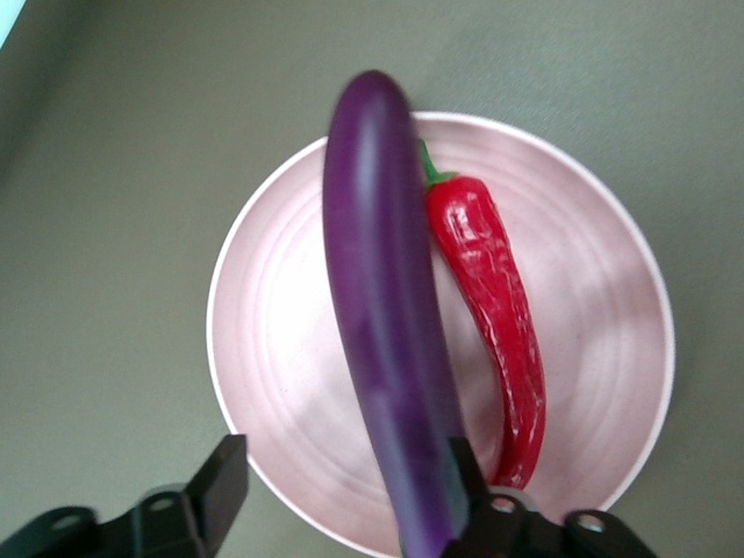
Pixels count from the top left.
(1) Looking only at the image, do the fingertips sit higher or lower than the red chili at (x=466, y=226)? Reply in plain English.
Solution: In the image, the fingertips appear lower than the red chili at (x=466, y=226).
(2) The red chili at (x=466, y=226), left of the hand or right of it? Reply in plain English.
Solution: For the red chili, it's right.
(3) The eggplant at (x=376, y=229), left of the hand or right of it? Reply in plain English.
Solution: For the eggplant, it's right.
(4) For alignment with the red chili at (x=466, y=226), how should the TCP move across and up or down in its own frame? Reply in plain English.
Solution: It's 47 mm right and 84 mm up.
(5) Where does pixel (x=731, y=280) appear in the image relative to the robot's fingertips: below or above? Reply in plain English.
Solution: Pixel (x=731, y=280) appears above the robot's fingertips in the image.
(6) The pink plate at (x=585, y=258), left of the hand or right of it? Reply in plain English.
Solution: For the pink plate, it's right.
